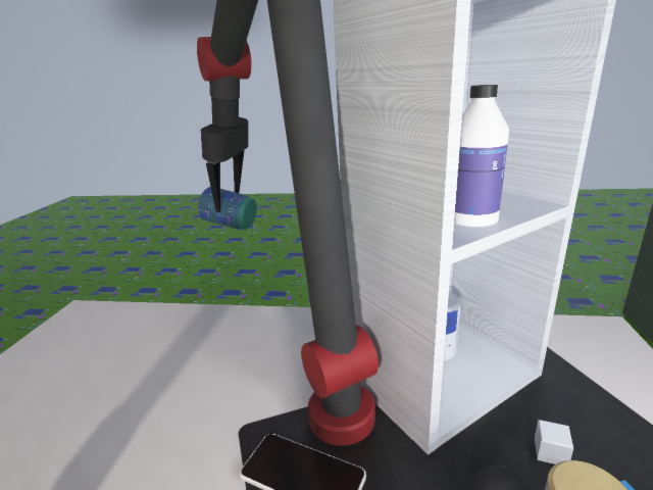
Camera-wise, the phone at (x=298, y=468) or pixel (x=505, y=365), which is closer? the phone at (x=298, y=468)
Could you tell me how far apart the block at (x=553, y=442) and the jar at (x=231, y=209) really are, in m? 0.726 meters
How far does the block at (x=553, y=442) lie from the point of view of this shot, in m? 0.522 meters
